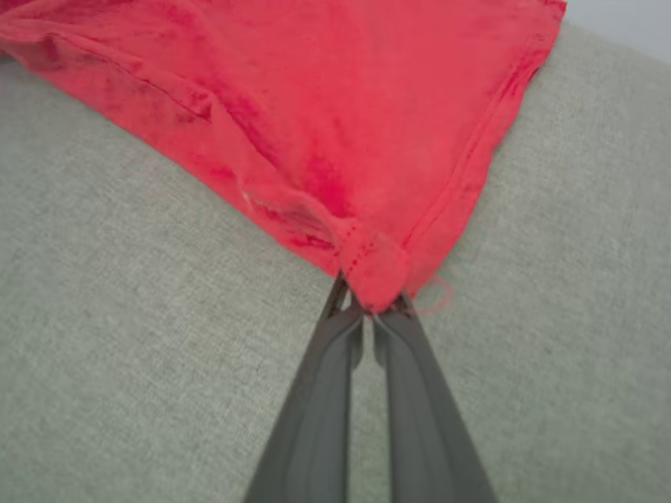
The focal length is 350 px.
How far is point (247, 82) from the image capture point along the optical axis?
18.9cm

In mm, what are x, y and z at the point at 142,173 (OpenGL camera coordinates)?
(-98, 40, -181)

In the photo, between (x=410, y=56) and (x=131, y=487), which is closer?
(x=131, y=487)

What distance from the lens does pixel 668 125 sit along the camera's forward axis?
0.20 metres

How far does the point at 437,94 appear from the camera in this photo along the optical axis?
189 mm

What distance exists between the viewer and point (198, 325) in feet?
0.51

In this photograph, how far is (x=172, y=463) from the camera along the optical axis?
0.14 metres

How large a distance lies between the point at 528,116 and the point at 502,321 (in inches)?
5.07

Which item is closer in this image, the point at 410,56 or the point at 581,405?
the point at 581,405

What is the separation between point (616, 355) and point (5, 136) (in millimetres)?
333

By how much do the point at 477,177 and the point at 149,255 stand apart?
164mm

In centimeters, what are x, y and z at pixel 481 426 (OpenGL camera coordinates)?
(6.0, -7.3, -13.6)

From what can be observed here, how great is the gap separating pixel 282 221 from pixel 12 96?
7.35 inches

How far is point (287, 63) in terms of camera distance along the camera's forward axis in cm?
19.5

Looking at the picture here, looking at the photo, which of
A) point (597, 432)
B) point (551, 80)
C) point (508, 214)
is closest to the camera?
point (597, 432)

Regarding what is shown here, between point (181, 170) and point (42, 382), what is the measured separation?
0.11 metres

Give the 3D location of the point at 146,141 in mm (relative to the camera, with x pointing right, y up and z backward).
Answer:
(-99, 58, -186)

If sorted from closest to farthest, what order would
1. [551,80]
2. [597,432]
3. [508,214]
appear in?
1. [597,432]
2. [508,214]
3. [551,80]

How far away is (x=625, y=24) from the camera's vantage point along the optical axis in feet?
1.13

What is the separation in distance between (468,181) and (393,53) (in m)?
0.09

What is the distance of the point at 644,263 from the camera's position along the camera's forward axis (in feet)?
0.52

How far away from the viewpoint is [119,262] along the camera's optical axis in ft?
0.54
